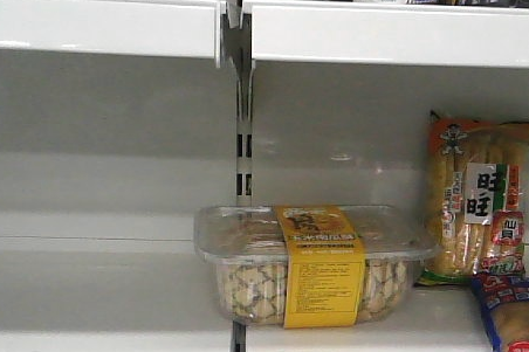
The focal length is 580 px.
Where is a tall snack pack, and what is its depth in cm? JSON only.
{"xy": [475, 167], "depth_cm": 66.3}
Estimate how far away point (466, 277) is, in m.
0.676
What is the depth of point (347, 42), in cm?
30.8
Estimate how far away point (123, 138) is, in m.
0.687
